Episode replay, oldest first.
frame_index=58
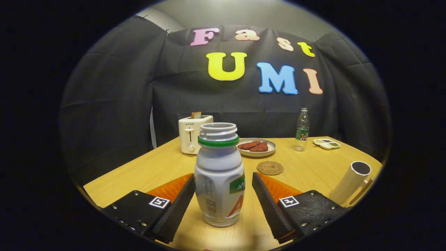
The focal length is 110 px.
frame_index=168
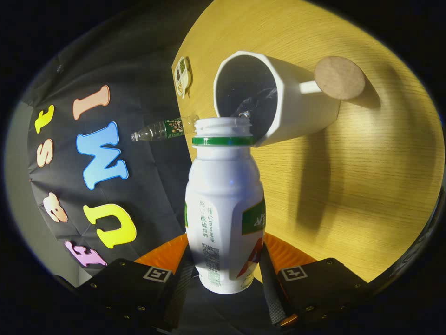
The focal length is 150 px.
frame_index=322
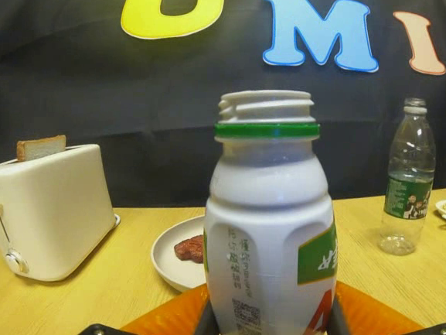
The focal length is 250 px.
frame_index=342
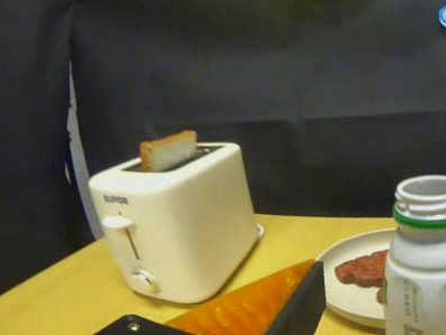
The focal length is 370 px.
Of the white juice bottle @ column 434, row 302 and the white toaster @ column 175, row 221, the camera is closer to the white juice bottle.
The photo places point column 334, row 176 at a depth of 62.1 cm.
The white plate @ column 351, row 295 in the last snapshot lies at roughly 34.3 cm from the camera.
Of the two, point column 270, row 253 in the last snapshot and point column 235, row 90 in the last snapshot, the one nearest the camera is point column 270, row 253 in the last snapshot.
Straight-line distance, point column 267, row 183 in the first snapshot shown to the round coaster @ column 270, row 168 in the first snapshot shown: 22.9 cm.
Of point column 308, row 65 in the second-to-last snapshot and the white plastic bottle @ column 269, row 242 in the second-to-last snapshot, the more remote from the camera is point column 308, row 65 in the second-to-last snapshot.
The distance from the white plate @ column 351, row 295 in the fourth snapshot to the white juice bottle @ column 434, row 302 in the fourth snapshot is 23.1 cm.
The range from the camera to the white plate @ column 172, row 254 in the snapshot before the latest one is 30.4 cm.
